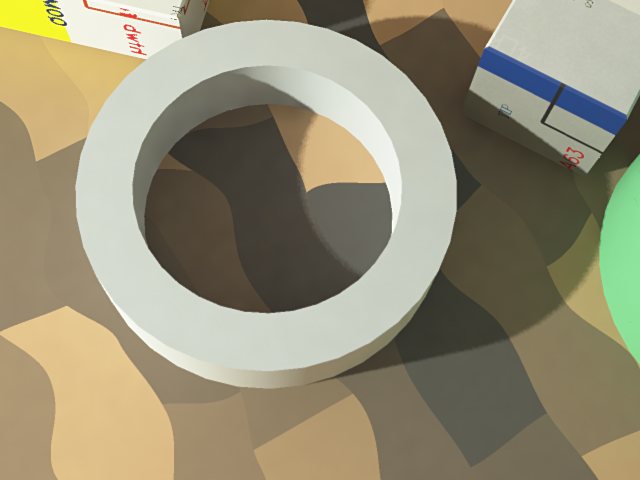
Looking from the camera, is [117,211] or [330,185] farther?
[330,185]

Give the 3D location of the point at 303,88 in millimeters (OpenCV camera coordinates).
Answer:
(-5, -47, 288)

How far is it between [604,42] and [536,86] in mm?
23

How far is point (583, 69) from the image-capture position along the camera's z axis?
0.860 feet

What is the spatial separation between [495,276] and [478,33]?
8.5cm

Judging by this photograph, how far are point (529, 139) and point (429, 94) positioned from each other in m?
0.036

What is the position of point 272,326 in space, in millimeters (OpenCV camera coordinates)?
(-13, 23, 251)

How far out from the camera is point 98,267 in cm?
25.5

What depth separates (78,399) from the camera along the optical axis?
267 mm

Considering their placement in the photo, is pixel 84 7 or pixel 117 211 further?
pixel 84 7

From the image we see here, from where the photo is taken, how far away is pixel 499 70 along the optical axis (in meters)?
0.270

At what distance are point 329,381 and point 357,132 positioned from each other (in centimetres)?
7.8

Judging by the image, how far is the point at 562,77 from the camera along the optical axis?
0.261m

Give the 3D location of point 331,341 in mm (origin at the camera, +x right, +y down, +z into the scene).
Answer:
(3, 27, 250)

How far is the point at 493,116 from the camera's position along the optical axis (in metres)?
0.292

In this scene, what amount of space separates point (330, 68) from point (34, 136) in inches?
3.76

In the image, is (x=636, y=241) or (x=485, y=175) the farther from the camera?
(x=485, y=175)

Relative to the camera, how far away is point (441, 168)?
269 mm

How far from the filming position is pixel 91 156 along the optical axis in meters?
0.266

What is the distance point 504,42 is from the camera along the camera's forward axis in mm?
264

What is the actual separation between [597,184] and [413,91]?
6.8cm
